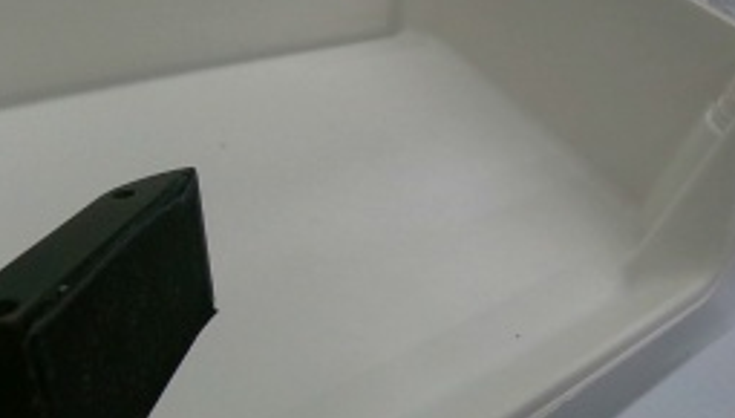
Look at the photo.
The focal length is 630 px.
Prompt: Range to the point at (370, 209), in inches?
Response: 8.8

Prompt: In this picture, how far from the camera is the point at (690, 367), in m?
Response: 0.189

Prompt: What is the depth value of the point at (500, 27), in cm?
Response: 26.6

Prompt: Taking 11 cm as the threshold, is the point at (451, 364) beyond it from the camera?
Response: yes

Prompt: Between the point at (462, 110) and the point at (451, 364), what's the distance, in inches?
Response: 4.9

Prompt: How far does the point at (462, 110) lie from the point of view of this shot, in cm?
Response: 26.9

